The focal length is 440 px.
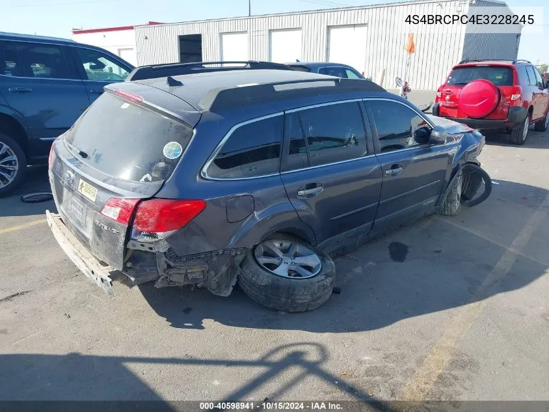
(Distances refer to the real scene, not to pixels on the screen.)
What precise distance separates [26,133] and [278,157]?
4166 mm

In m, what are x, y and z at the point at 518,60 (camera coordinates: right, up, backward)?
(5.74, 3.41, -10.31)

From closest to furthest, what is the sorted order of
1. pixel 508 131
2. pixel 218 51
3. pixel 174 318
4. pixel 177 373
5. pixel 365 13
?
pixel 177 373 → pixel 174 318 → pixel 508 131 → pixel 365 13 → pixel 218 51

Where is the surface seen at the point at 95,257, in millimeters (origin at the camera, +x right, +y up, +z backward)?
(-1276, -367, -3136)

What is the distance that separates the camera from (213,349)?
3031 mm

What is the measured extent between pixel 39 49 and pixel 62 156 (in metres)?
3.44

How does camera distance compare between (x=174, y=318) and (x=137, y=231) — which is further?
(x=174, y=318)

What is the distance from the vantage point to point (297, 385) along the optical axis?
8.89ft

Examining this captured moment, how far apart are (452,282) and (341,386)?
5.98ft

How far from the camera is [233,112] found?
10.3ft

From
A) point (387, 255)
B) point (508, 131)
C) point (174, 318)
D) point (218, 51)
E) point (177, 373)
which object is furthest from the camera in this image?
point (218, 51)

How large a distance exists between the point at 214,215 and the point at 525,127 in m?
9.68

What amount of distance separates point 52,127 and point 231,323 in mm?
4313

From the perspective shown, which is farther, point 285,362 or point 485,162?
point 485,162

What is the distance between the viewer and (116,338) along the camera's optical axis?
3.09 metres

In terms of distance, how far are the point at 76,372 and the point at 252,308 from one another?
133cm

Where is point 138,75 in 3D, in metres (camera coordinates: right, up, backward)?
(-1.36, 1.31, -4.41)

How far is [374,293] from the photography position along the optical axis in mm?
3792

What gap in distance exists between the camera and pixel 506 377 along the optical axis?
283cm

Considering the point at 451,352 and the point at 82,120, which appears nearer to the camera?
the point at 451,352

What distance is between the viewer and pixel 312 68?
9.23 metres

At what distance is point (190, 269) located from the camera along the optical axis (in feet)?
9.96

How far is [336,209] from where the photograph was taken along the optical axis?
3799mm
